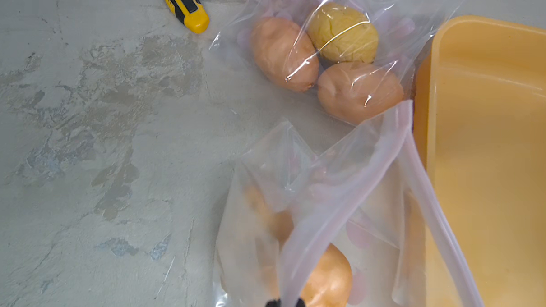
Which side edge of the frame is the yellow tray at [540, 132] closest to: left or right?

Right

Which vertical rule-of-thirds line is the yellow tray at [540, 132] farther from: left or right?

Left

